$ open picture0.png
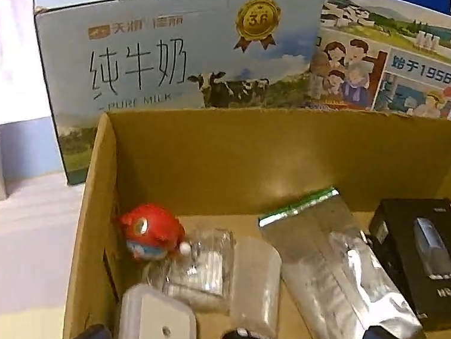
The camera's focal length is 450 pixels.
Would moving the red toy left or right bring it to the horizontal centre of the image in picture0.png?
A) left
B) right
B
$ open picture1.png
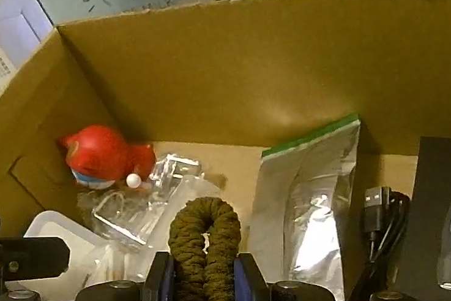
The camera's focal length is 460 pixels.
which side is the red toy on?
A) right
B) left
B
